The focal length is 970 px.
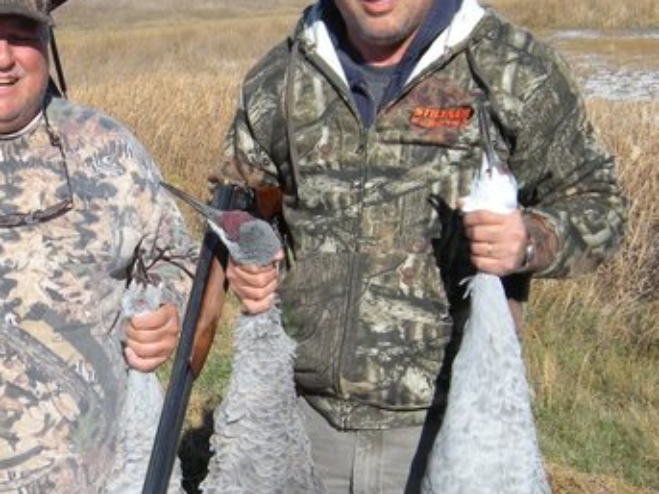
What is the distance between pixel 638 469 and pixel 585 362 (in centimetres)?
129

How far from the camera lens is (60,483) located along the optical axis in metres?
2.73

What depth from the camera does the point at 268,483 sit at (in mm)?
2708

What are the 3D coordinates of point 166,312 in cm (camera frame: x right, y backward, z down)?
(-45, -264, 18)

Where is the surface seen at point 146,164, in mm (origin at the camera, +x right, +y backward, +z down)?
(-554, -2923, -251)

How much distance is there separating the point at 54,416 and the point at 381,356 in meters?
0.99

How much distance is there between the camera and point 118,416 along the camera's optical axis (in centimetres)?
282

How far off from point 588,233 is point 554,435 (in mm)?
3034

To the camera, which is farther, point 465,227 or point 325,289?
point 325,289

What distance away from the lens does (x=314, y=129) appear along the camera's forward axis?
3036mm

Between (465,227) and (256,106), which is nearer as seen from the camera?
(465,227)

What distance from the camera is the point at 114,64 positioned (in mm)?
26690

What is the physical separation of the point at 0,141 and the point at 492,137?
1432mm

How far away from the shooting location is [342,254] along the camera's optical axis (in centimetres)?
303

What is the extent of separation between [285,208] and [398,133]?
46 centimetres

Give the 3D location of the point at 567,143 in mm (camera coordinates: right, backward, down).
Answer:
(691, -2934, -303)

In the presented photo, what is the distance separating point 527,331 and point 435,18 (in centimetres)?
463

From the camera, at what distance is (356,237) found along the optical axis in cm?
301

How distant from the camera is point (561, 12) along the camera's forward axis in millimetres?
47721

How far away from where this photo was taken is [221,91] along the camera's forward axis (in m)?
13.9
